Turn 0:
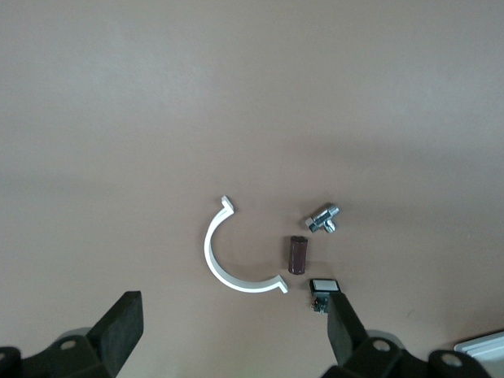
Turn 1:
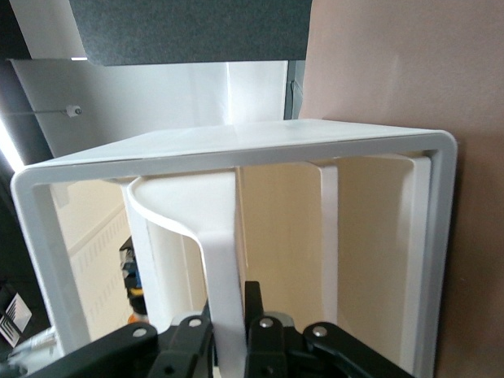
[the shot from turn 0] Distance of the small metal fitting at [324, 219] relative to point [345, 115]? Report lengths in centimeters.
16.9 centimeters.

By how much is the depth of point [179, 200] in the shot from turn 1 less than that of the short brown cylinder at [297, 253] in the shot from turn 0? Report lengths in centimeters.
37.1 centimeters.

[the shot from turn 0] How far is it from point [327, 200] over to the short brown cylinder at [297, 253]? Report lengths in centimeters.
10.2 centimeters.

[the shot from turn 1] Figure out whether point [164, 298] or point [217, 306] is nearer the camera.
Point [217, 306].

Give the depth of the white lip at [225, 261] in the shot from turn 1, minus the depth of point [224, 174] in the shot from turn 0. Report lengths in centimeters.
-40.1 centimeters.

